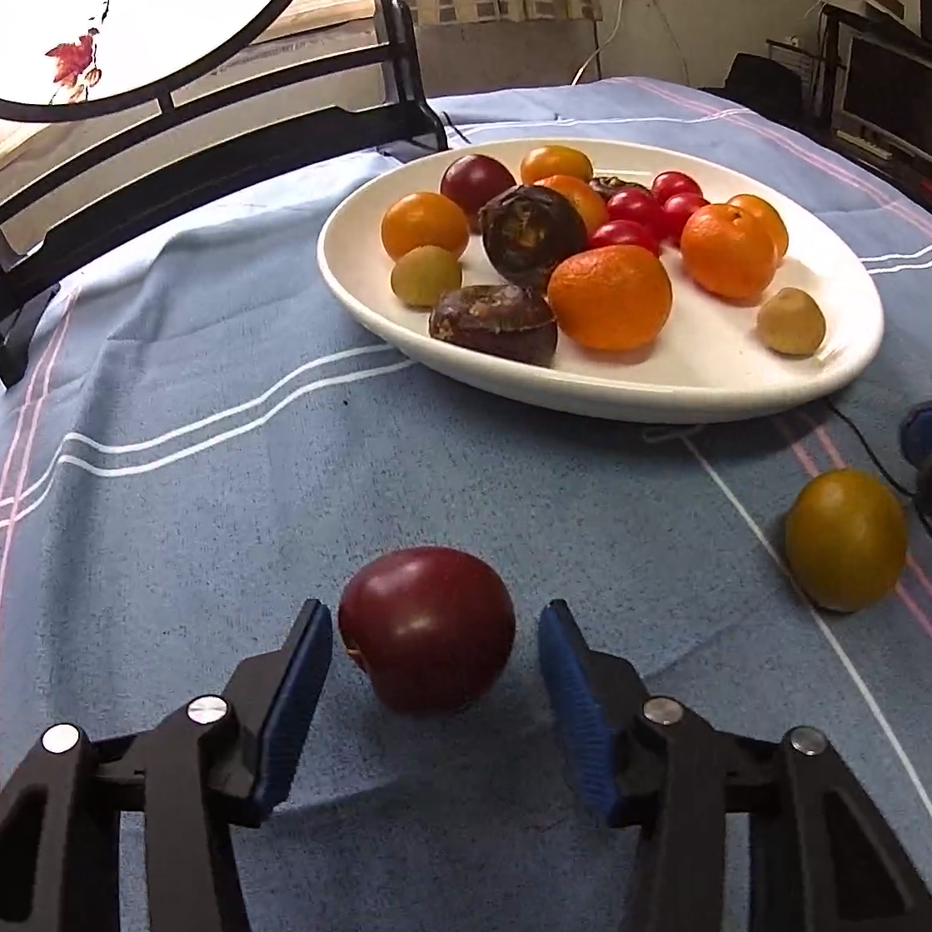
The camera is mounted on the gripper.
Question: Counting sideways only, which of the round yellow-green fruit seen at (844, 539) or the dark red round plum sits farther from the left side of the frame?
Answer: The round yellow-green fruit.

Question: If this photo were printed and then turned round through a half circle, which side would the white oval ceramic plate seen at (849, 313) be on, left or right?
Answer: Left.

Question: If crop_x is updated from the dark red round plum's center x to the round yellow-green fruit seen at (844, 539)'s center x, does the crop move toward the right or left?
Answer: Right.

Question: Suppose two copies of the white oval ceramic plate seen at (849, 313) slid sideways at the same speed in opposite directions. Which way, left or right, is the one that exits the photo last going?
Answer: Left.

